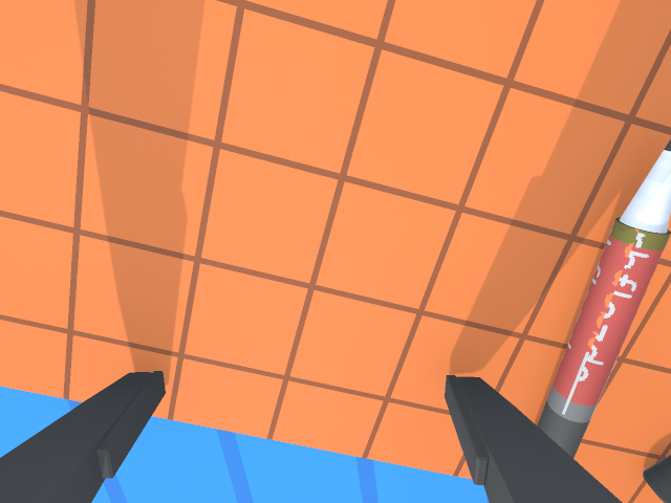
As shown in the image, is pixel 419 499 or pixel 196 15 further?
pixel 419 499

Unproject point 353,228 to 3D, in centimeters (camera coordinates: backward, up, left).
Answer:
(-10.8, 0.5, -0.4)

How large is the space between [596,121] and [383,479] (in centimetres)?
11.2

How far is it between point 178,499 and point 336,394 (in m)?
0.063

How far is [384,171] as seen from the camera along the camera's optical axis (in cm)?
10.3

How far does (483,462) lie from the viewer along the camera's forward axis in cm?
9.2

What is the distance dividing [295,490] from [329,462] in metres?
0.015

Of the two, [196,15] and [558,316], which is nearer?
[196,15]

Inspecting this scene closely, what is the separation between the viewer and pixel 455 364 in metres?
0.123

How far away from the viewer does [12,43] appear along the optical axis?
0.304ft

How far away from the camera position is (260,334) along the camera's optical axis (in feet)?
0.389

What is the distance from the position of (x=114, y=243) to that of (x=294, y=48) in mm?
60

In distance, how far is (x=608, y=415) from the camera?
13.0 cm

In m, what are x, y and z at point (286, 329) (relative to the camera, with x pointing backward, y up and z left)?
(-0.118, -0.020, 0.012)

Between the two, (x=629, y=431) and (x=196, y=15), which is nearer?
(x=196, y=15)

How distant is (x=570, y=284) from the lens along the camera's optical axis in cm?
11.4

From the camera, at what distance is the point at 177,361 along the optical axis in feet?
0.398

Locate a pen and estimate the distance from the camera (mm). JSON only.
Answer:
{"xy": [609, 308], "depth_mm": 105}
